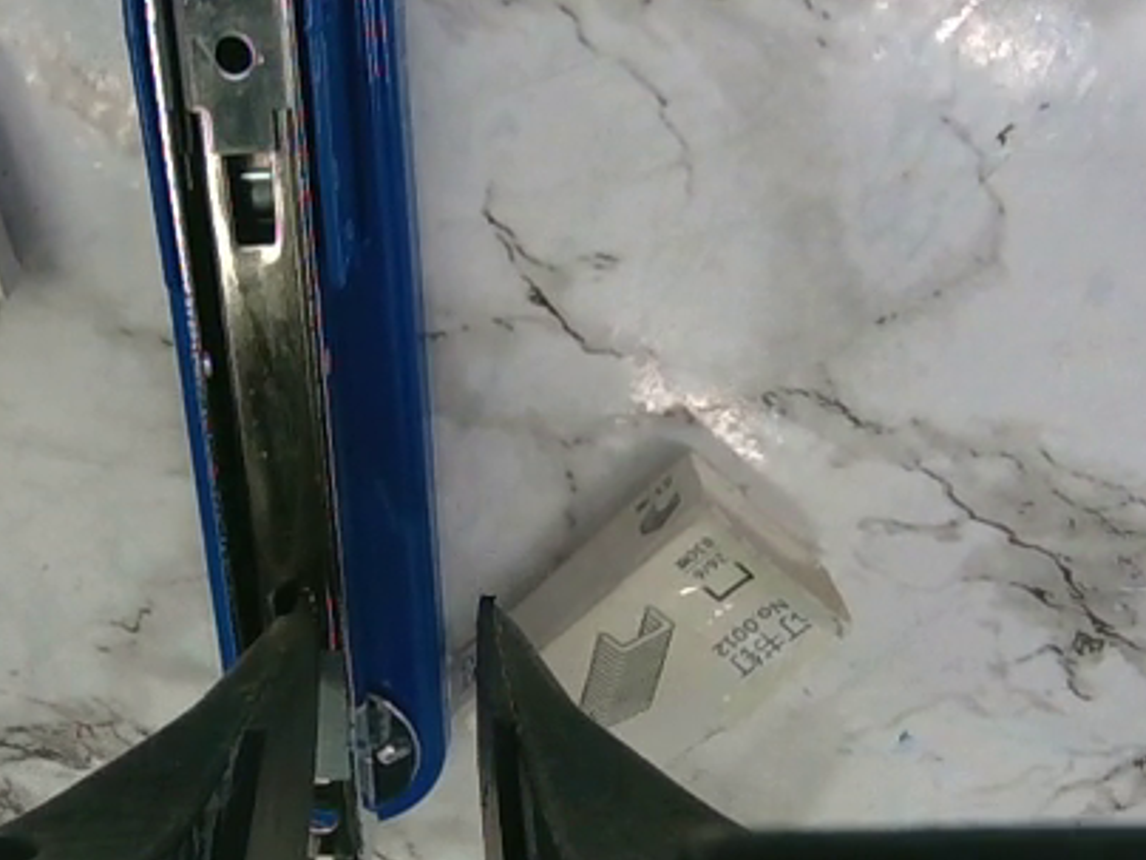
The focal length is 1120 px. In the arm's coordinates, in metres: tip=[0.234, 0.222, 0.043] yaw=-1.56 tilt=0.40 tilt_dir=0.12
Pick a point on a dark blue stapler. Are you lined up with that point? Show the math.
Dark blue stapler: pixel (347, 228)
Spot straight below the gripper: (404, 575)
Error right in the image ≈ -0.005 m
Error up in the image ≈ 0.051 m
Image right, in the arm's axes = (cos(yaw), sin(yaw)) = (cos(-1.56), sin(-1.56)) = (0.011, -1.000)
Image up, in the arm's axes = (-sin(yaw), cos(yaw)) = (1.000, 0.011)
Move = error right × image right + error up × image up = -0.005 × (0.011, -1.000) + 0.051 × (1.000, 0.011) = (0.051, 0.006) m
Goal = tip + move = (0.234, 0.222) + (0.051, 0.006) = (0.285, 0.228) m
Length of the move = √(0.051² + 0.006²) = 0.051 m
Lined up (within 0.02 m)? 0.051 ≥ 0.02, so no
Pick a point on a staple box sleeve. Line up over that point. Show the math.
Staple box sleeve: pixel (679, 617)
Spot straight below the gripper: (404, 575)
Error right in the image ≈ 0.040 m
Error up in the image ≈ -0.005 m
Image right, in the arm's axes = (cos(yaw), sin(yaw)) = (cos(-1.56), sin(-1.56)) = (0.011, -1.000)
Image up, in the arm's axes = (-sin(yaw), cos(yaw)) = (1.000, 0.011)
Move = error right × image right + error up × image up = 0.040 × (0.011, -1.000) + (-0.005) × (1.000, 0.011) = (-0.005, -0.040) m
Goal = tip + move = (0.234, 0.222) + (-0.005, -0.040) = (0.229, 0.182) m
Length of the move = √((-0.005)² + (-0.040)²) = 0.040 m
Lined up already (within 0.02 m)? 0.040 ≥ 0.02, so no
